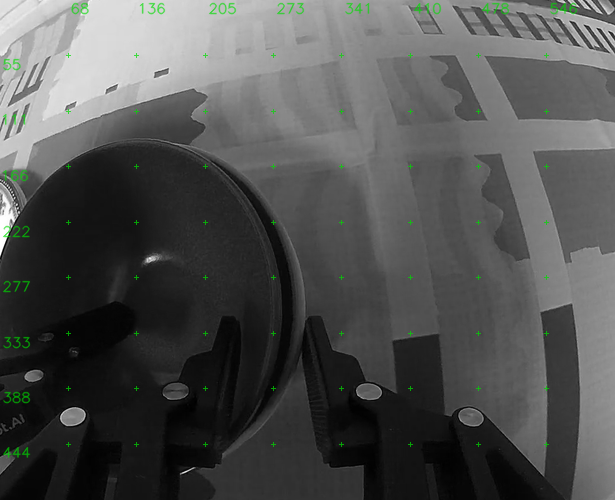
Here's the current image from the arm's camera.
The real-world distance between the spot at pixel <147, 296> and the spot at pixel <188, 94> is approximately 152 mm.
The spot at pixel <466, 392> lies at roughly 152 mm from the camera.
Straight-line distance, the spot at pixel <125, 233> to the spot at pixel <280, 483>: 147 mm.
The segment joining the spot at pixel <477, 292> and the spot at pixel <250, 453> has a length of 143 mm.
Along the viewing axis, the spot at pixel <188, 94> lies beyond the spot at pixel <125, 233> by 78 mm.
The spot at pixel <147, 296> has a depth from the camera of 151 mm.
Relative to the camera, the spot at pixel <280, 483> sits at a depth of 148 mm.
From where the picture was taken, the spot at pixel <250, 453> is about 154 mm away.
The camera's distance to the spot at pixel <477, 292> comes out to 165 mm.
